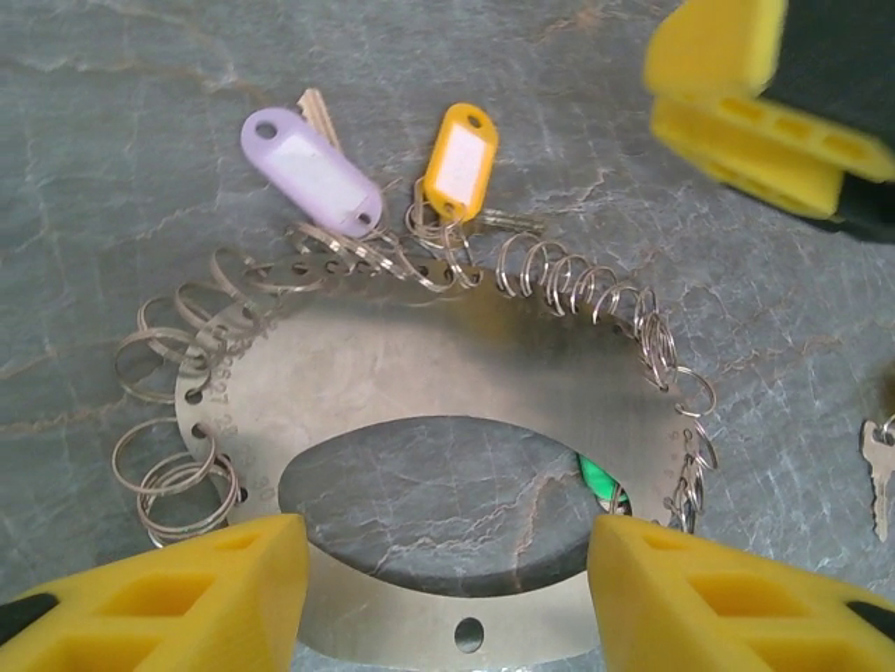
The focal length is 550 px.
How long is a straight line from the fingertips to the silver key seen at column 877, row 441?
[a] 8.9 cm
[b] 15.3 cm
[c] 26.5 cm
c
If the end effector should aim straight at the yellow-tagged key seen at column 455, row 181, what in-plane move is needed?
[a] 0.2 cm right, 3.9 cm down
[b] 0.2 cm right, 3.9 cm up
b
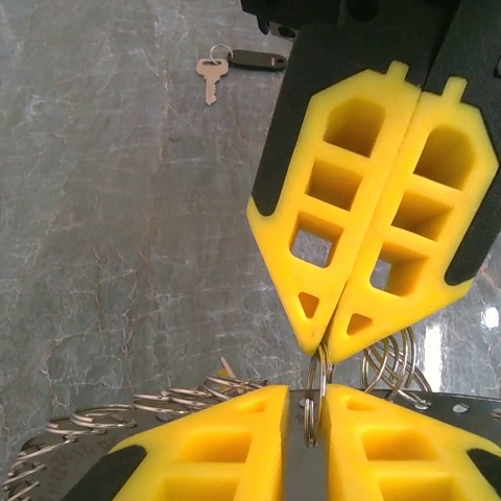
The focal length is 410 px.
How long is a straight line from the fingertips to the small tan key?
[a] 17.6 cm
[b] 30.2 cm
b
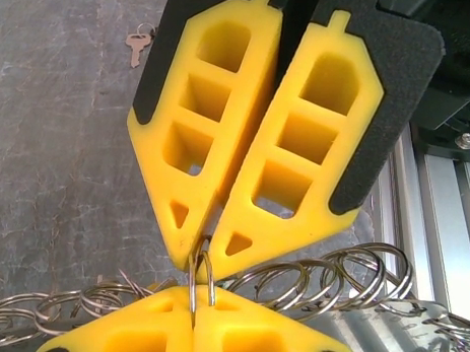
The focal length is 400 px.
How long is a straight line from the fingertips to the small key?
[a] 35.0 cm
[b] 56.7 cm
a
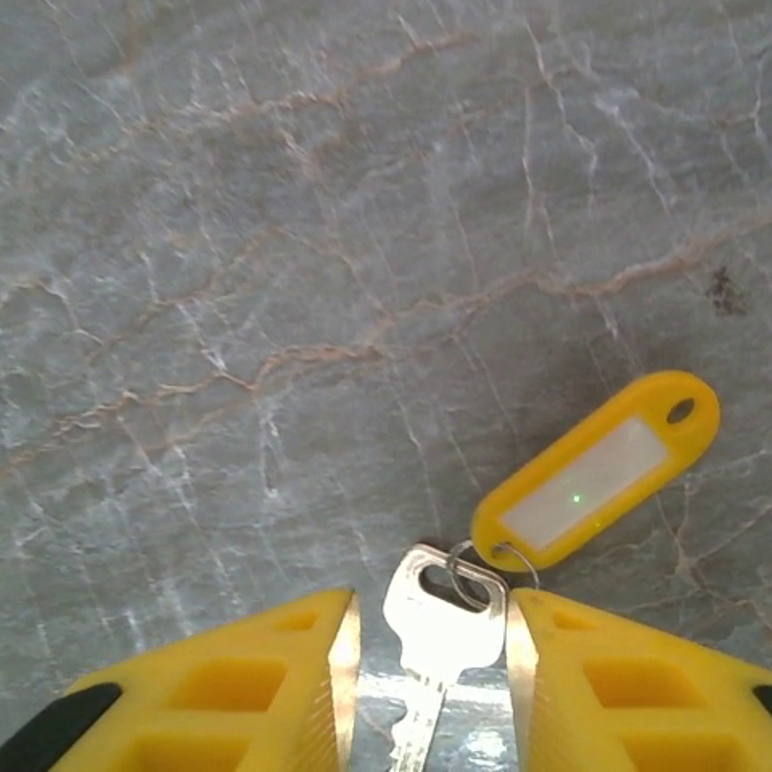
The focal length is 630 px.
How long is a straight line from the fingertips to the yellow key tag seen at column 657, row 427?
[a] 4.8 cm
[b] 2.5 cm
a
